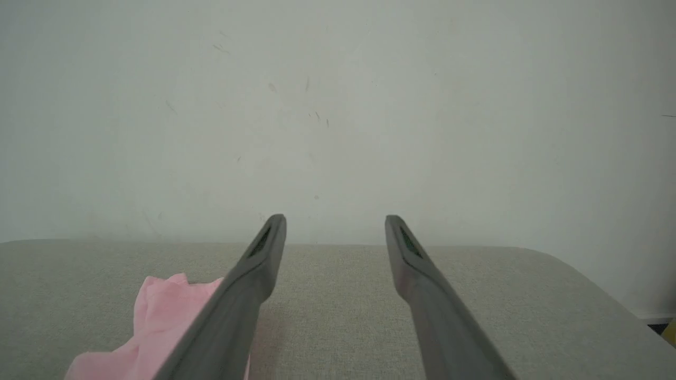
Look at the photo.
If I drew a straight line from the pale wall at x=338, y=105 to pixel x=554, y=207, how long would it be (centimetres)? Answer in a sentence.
The distance is about 50.2 cm.
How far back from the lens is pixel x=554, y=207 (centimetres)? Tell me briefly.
Looks like 54.0 cm.
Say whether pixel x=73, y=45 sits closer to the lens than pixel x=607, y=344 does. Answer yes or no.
no
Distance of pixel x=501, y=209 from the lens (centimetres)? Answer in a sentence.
That's 54.7 cm.
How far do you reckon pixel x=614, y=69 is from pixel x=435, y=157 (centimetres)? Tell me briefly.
Roughly 34.5 cm in a straight line.
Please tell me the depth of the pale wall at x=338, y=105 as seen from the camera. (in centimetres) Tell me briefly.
48.0 cm or so.
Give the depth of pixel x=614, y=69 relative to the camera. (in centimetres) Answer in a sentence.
I'd estimate 43.7 cm.
